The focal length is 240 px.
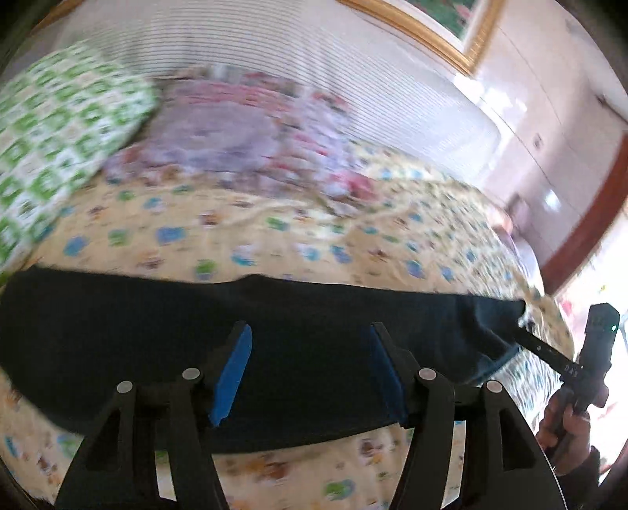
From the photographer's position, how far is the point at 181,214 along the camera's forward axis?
26.7 cm

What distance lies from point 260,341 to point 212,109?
0.36 m

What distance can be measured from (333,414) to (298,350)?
2.47 inches

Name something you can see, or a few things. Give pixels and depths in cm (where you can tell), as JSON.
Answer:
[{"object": "striped headboard", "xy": [275, 47]}, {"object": "crumpled pink floral blanket", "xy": [243, 132], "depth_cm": 32.8}, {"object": "green-and-white checked pillow", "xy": [59, 130]}, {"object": "yellow patterned bed sheet", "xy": [275, 227], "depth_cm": 30.5}]

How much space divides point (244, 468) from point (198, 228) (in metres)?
0.25

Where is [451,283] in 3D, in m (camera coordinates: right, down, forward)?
(0.229, 0.031, 0.339)

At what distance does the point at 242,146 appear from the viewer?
0.33 meters

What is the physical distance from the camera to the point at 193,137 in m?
0.30

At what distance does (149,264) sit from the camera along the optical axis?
0.697 feet

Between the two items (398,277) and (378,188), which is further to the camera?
(378,188)

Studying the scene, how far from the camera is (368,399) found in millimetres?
183

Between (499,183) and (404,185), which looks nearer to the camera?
(404,185)

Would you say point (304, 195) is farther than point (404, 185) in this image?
No

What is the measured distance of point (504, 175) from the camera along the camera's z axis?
39.96 inches

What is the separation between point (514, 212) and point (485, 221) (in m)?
0.94

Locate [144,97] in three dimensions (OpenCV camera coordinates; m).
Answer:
(-0.294, -0.298, 0.279)

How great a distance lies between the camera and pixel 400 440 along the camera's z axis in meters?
0.18

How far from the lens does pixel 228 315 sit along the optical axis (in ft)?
0.59
